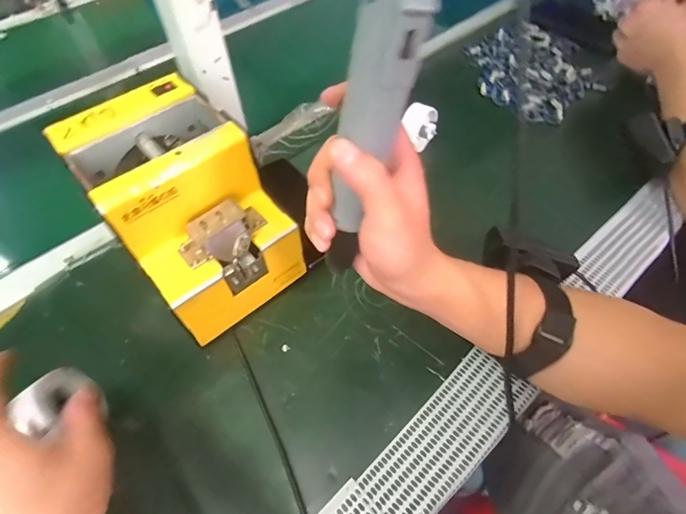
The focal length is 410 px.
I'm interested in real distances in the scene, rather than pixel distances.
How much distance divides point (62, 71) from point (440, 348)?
5.067ft

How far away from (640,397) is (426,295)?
7.13 inches

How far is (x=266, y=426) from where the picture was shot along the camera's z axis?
33.5 cm

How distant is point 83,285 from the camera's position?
16.70 inches

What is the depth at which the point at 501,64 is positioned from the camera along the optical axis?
24.82 inches

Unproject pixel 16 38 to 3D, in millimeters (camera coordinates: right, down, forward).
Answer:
(-933, -627, 1187)

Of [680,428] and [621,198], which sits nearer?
[680,428]

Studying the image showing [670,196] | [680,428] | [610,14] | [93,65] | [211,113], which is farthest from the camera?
[93,65]

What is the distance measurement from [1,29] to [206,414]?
0.935 m

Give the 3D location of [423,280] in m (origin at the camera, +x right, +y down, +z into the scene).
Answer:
(0.052, 0.015, 0.267)

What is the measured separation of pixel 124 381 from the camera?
1.185 feet

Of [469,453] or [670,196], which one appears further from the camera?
[670,196]

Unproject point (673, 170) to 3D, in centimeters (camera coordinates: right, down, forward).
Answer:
(34.9, -9.1, 43.8)

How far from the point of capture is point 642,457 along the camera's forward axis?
1.490ft

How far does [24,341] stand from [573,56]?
31.79 inches

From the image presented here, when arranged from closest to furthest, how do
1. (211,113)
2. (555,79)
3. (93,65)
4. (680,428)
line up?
(680,428), (211,113), (555,79), (93,65)

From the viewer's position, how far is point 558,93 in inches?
23.17

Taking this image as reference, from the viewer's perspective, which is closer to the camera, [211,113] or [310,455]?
[310,455]

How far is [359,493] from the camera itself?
11.83 inches

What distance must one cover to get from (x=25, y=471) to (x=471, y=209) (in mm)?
711

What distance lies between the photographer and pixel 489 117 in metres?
0.617

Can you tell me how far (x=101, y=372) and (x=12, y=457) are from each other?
0.174m

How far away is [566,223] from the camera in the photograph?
0.678m
